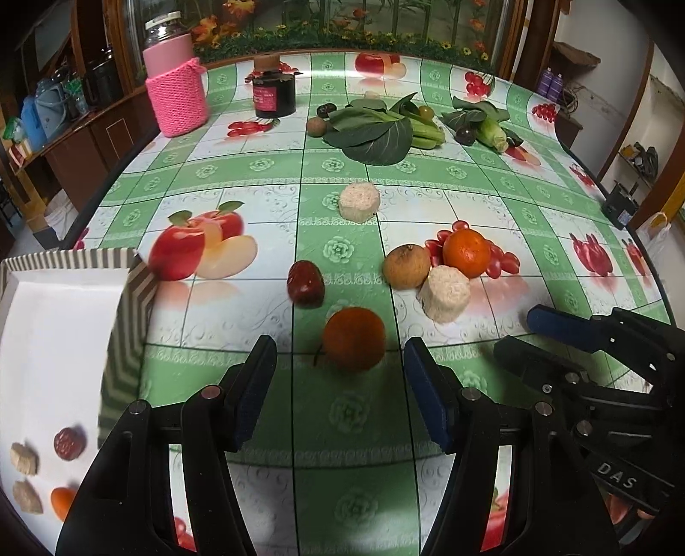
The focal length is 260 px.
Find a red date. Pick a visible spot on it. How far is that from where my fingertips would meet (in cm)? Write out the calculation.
Where the fingertips would meet: pixel (339, 348), depth ~ 13.1 cm
Red date: pixel (304, 283), depth ~ 14.1 cm
Ahead = object depth - fingertip depth = 14.1 - 13.1 = 1.0 cm
Right of the fingertips ~ -1.9 cm
Down from the fingertips ~ -3.3 cm
Distance = sqrt(ahead**2 + right**2 + down**2) = sqrt(1.0**2 + (-1.9)**2 + (-3.3)**2) = 3.9 cm
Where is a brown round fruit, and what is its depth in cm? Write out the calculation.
Location: (405, 265)
Opposite edges: (382, 269), (430, 264)
Size in the image = sqrt((430 - 382)**2 + (269 - 264)**2) = 48 px
Physical size ~ 2.8 cm
Depth = focal length * physical size / size in the image = 260 * 2.8 / 48 = 15.2 cm
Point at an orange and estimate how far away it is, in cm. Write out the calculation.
Location: (353, 338)
Opposite edges: (353, 306), (353, 372)
Size in the image = 372 - 306 = 66 px
Physical size ~ 3.1 cm
Depth = focal length * physical size / size in the image = 260 * 3.1 / 66 = 12.2 cm
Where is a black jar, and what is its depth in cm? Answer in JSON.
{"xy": [275, 94], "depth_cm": 26.7}
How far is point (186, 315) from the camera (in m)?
0.142
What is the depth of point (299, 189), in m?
0.208
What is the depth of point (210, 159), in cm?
23.7
